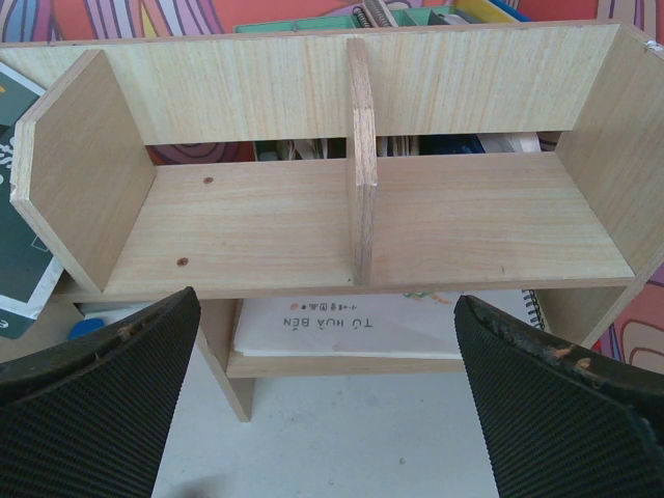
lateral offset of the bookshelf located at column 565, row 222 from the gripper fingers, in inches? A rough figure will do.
Right 7in

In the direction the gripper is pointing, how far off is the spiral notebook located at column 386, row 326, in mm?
About 112mm

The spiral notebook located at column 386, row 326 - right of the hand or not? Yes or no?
Yes

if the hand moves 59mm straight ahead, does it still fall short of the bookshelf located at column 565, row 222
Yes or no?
Yes

